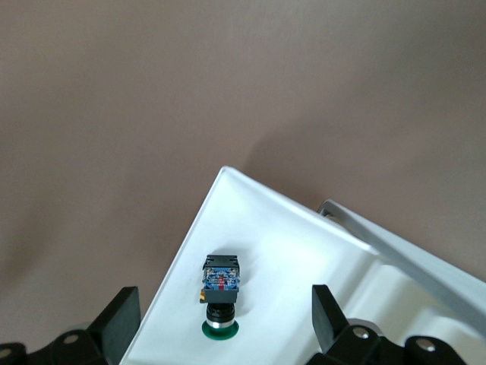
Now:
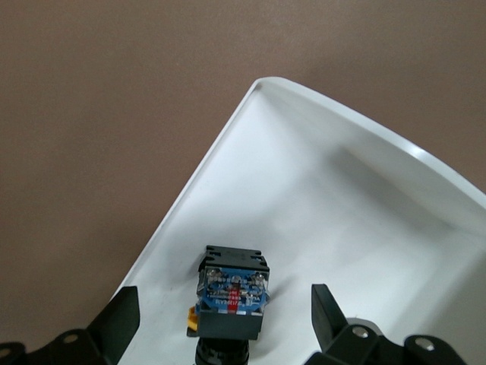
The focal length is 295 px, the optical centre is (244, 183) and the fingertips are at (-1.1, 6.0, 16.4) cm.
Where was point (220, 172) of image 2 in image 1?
[210, 216]
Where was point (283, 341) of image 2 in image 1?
[256, 305]
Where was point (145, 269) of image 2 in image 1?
[175, 270]
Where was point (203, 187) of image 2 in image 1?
[201, 224]
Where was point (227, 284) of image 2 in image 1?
[217, 275]
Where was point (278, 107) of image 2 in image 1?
[236, 181]
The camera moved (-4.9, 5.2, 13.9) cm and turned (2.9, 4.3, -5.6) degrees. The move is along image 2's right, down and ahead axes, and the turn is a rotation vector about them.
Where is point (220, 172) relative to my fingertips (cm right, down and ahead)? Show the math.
In image 1: (210, 216)
Lens distortion: small
With the camera's turn undone = (210, 216) rotated by (-2.9, -4.3, 5.6) degrees = (183, 227)
Parallax in y = 227 − 172 = 55 px
Pixels from centre = 227 − 183 = 44 px
Depth = (focal length × move down − pixels from centre × move ahead) / parallax = (295 × 5.2 − 44 × 13.9) / 55 = (1534 − 611.6) / 55 = 922.4 / 55 = 16.8 cm
Right of the camera = (x − centre x) × depth / focal length = (220 − 244) × 16.8 / 295 = -1.4 cm
Down from the camera = (y − centre y) × depth / focal length = (172 − 183) × 16.8 / 295 = -0.6 cm
From the fingertips = (right, down, depth) − fingertips = (-1.4, -0.6, 16.8) − (-1.1, 6.0, 16.4) = (-0.3, -6.6, 0.4) cm
Between the fingers? no
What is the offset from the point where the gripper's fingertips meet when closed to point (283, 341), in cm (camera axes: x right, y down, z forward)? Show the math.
In image 1: (256, 305)
Lens distortion: small
With the camera's turn undone = (256, 305) rotated by (-2.9, -4.3, 5.6) degrees = (221, 323)
Parallax in x = 221 − 283 = -62 px
Pixels from centre = 221 − 244 = -23 px
Depth = (focal length × move right − pixels from centre × move ahead) / parallax = (295 × (-4.9) − (-23) × 13.9) / (-62) = (-1445.5 − (-319.7)) / (-62) = -1125.8 / (-62) = 18.2 cm
Right of the camera = (x − centre x) × depth / focal length = (283 − 244) × 18.2 / 295 = 2.4 cm
Down from the camera = (y − centre y) × depth / focal length = (341 − 183) × 18.2 / 295 = 9.7 cm
From the fingertips = (right, down, depth) − fingertips = (2.4, 9.7, 18.2) − (-1.1, 6.0, 16.4) = (3.5, 3.7, 1.8) cm
Between the fingers? no
